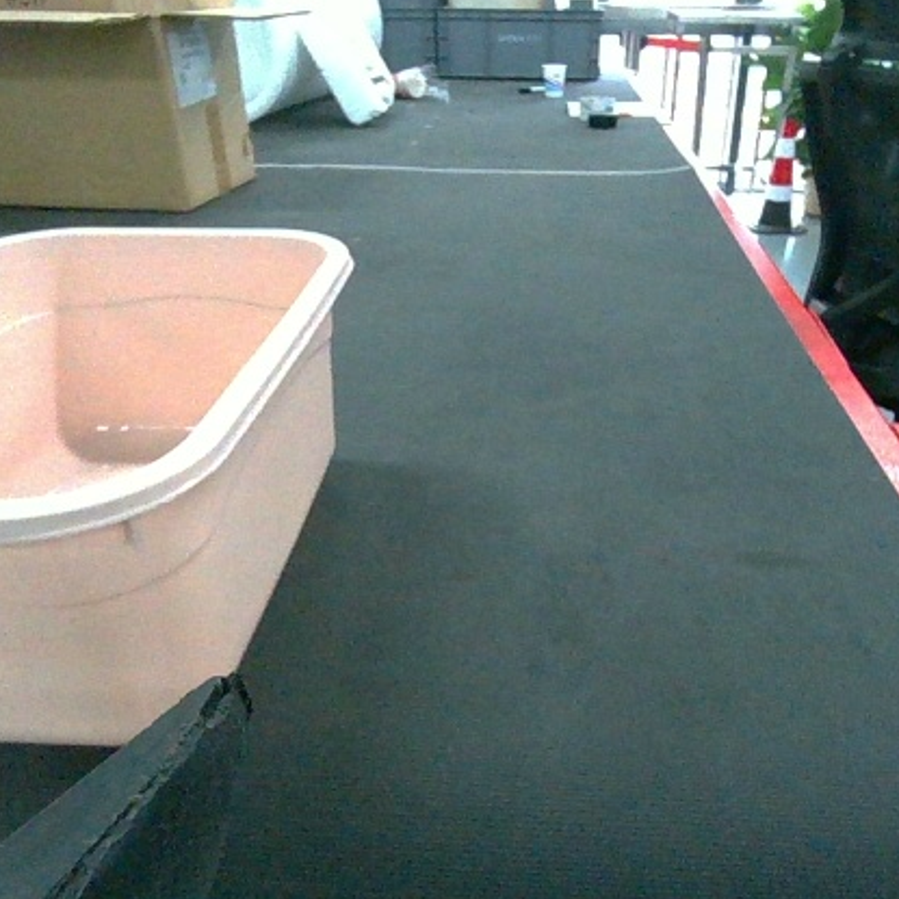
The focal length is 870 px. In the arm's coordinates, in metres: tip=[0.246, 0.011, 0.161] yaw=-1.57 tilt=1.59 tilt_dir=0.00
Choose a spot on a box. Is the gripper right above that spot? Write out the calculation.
Box: pixel (44, 594)
Spot straight below the gripper: below the picture
Gap right in the picture ≈ -0.176 m
Gap up in the picture ≈ 0.170 m
Picture right, in the arm's axes = (cos(yaw), sin(yaw)) = (cos(-1.57), sin(-1.57)) = (0.001, -1.000)
Picture up, in the arm's axes = (-sin(yaw), cos(yaw)) = (1.000, 0.001)
Move = gap right * picture right + gap up * picture up = -0.176 * (0.001, -1.000) + 0.170 * (1.000, 0.001) = (0.170, 0.176) m
Target = tip + move = (0.246, 0.011) + (0.170, 0.176) = (0.416, 0.187) m
Distance to move = sqrt(0.170^2 + 0.176^2) = 0.245 m
Lined up (within 0.02 m)? 0.245 >= 0.02, so no
